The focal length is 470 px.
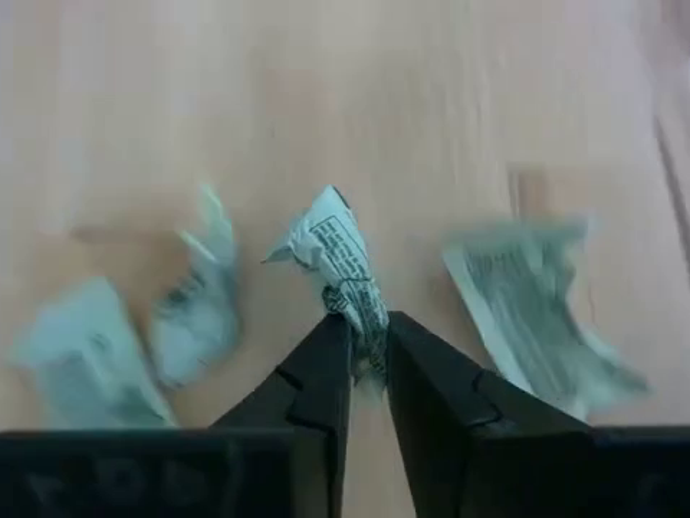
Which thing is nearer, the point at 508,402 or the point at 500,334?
the point at 508,402

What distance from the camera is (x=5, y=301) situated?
0.121 metres

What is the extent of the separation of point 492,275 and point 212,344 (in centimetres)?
7.1

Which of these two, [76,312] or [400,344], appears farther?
[76,312]

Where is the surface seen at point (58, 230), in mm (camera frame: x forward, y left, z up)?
(126, 78, 8)

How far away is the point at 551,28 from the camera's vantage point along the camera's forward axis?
0.456 feet

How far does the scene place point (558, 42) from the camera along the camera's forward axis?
0.138m

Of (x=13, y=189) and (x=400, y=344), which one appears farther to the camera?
(x=13, y=189)

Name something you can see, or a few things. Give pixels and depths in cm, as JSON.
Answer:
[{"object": "packet", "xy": [334, 236], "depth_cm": 10.7}]

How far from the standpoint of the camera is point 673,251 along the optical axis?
123 millimetres

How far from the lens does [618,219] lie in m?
0.125

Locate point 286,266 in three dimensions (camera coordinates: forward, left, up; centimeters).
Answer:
(12.3, 1.5, -0.2)

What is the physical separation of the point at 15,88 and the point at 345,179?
0.338 feet

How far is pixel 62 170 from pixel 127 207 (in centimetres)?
2.3

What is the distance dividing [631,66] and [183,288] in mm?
140

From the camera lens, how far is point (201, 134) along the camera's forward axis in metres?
0.132

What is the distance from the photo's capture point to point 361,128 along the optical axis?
0.432 ft

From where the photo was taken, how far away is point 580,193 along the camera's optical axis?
0.417 feet
